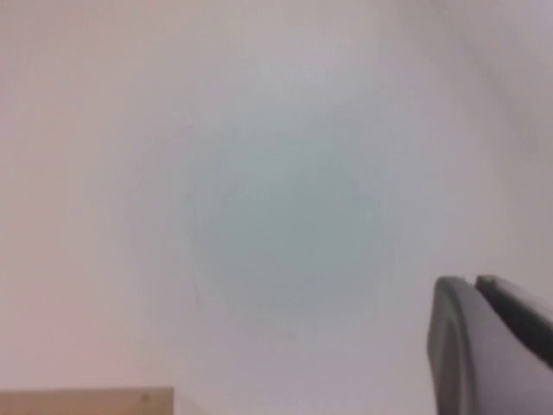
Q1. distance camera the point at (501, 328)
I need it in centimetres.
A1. 8.5 centimetres.

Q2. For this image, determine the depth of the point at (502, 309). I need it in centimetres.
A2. 9.6 centimetres.

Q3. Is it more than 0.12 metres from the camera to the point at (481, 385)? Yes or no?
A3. No.

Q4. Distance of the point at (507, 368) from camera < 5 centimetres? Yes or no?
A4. No.

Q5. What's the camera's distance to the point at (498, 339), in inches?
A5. 3.2 inches.

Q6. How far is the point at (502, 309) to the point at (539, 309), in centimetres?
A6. 0.6 centimetres.

